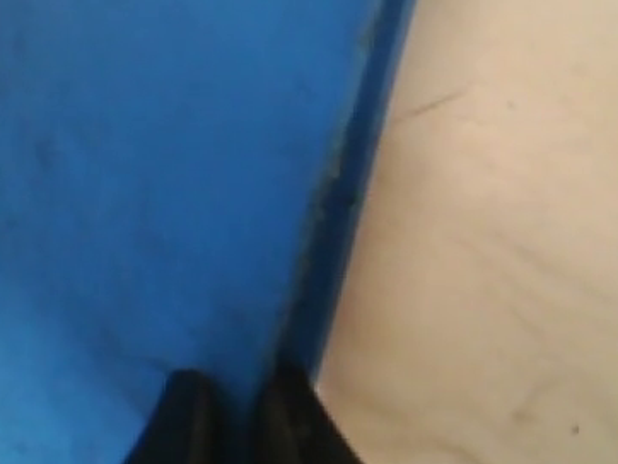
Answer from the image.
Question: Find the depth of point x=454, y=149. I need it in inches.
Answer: I'd say 4.0 inches.

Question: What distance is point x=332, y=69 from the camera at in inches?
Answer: I'd say 4.0 inches.

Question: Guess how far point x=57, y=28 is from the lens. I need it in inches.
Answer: Maybe 5.0 inches.

